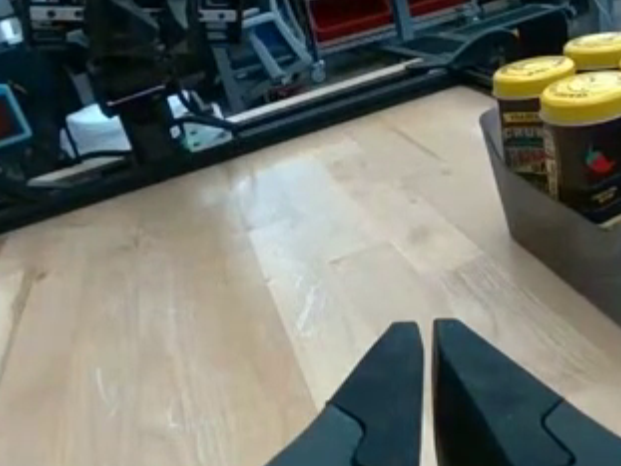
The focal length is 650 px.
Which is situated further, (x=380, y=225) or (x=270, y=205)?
(x=270, y=205)

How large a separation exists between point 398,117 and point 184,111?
251 millimetres

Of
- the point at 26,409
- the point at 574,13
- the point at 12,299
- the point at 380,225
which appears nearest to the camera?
the point at 26,409

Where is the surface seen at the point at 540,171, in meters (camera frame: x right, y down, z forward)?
(0.140, -0.037, 0.383)

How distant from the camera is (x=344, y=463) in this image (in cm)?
6.1

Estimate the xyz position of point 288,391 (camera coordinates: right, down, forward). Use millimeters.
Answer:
(-11, 86, 355)

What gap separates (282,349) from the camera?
0.391 metres

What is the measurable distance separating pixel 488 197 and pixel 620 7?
13.649ft

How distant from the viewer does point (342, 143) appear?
696mm

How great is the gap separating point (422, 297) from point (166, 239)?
0.905 feet

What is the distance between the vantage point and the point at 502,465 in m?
0.066

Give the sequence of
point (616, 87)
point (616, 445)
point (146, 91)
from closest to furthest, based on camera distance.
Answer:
point (616, 445) < point (616, 87) < point (146, 91)

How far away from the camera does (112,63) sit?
0.668m

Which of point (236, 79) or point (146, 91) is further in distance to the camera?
point (236, 79)

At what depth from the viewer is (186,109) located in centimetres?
75.9

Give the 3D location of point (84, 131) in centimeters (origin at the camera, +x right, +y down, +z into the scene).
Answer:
(-79.9, -36.3, 238.0)

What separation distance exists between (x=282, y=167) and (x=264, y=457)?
0.405 meters

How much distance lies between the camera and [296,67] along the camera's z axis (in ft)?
10.306

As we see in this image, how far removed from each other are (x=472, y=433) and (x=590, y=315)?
297 millimetres

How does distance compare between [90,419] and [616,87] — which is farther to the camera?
[90,419]

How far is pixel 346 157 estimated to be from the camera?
0.654m

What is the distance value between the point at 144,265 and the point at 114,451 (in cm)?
22.0

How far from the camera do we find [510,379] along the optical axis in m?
0.080
